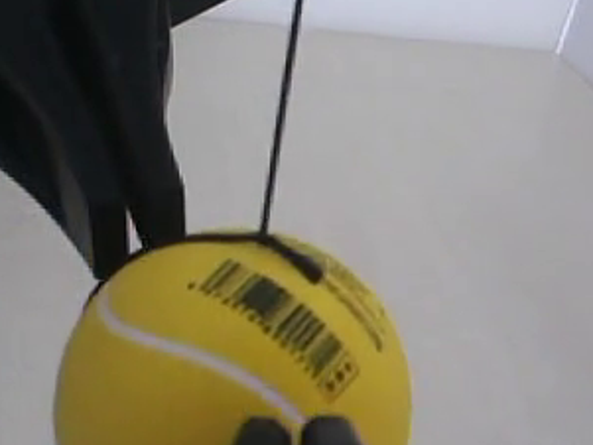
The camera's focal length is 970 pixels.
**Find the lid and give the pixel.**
not in frame

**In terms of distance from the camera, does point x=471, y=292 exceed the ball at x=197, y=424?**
yes

